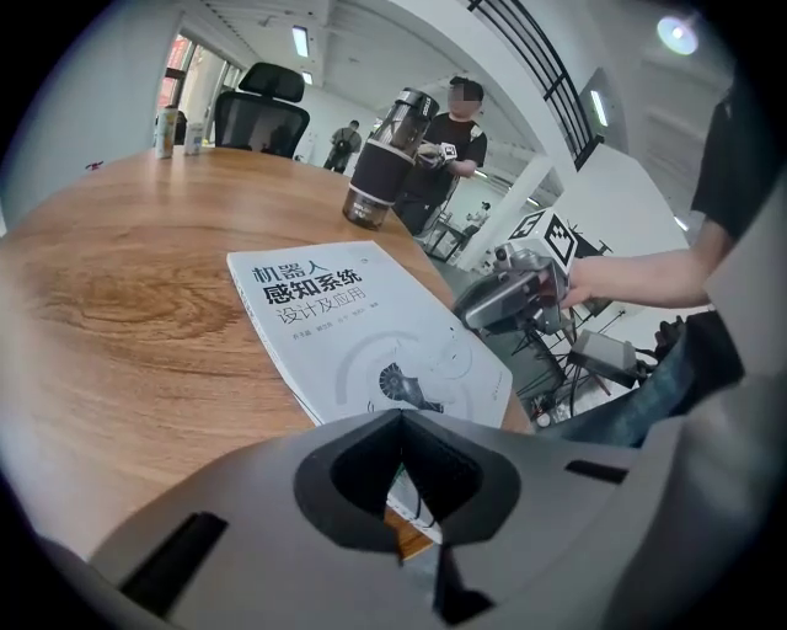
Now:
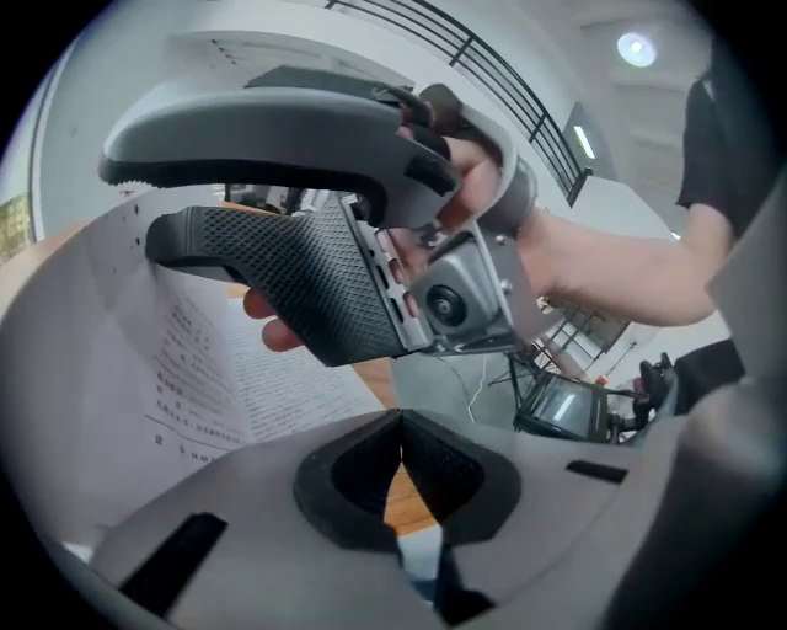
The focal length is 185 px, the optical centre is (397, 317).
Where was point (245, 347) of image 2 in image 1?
[364, 304]
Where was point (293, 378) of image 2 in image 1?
[424, 331]
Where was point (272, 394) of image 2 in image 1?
[418, 350]
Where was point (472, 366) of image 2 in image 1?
hidden
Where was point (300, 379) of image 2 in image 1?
[429, 332]
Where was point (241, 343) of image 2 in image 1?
[357, 300]
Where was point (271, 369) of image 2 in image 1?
[402, 325]
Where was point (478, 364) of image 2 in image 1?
hidden
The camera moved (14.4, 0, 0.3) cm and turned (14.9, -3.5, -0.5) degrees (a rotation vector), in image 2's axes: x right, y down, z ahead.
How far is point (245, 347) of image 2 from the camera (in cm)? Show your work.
Match in image 1: (364, 304)
Lens distortion: too large to triangulate
Depth by eye: about 16.8 cm
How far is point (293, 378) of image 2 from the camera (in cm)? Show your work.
Match in image 1: (424, 331)
Lens distortion: too large to triangulate
Depth by eye: about 17.1 cm
